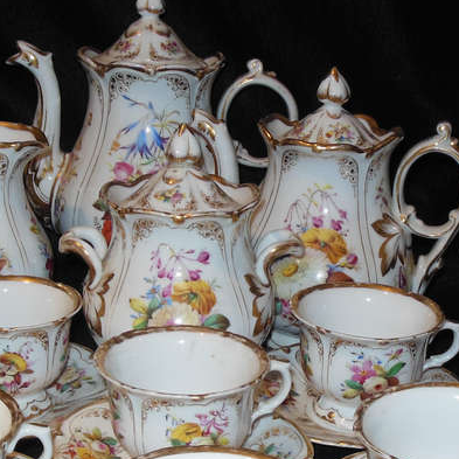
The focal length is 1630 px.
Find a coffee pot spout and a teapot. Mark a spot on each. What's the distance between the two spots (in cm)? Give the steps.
Coffee pot spout: at (42, 122), depth ≈ 108.0 cm
Teapot: at (125, 113), depth ≈ 104.0 cm
Offset across the image ≈ 5.7 cm
Depth offset = 108.0 − 104.0 = 4.0 cm
Straight-line distance = √(offset across the image² + depth offset²) = √(5.7² + 4.0²) = 7.0 cm
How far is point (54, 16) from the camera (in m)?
1.210
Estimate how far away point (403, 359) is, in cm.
92.2
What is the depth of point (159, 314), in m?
0.914
